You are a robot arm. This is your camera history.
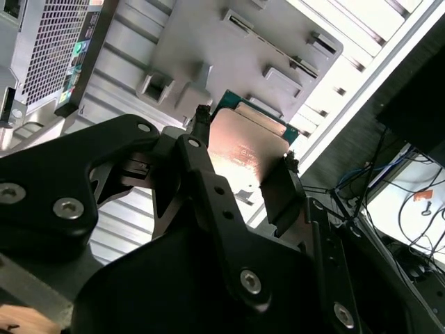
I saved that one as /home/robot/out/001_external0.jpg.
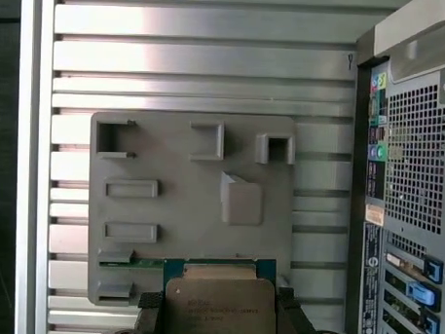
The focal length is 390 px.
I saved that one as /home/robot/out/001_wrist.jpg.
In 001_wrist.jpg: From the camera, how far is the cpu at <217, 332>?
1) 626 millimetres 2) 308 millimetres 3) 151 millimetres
3) 151 millimetres
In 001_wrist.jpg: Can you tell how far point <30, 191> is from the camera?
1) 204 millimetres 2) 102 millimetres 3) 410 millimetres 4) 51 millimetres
3) 410 millimetres
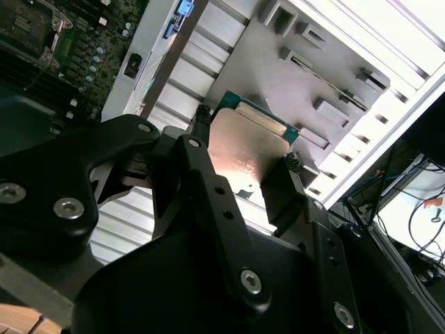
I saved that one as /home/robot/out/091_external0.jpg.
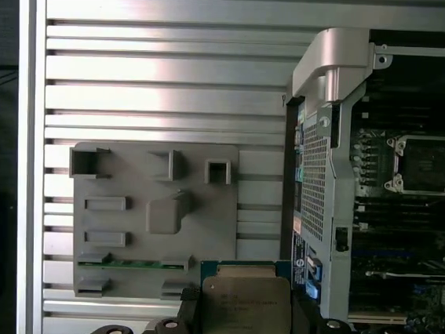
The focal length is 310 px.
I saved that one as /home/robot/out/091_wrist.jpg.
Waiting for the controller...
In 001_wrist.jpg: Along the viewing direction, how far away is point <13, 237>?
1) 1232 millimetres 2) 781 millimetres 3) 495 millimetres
1) 1232 millimetres
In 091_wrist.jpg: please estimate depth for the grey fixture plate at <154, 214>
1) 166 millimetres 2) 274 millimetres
2) 274 millimetres
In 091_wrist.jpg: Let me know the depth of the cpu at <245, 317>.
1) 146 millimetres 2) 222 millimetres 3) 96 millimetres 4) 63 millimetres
1) 146 millimetres
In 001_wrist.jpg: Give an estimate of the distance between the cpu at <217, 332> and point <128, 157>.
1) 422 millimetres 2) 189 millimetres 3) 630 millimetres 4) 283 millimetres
4) 283 millimetres
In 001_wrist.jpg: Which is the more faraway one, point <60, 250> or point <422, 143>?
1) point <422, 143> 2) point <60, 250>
2) point <60, 250>
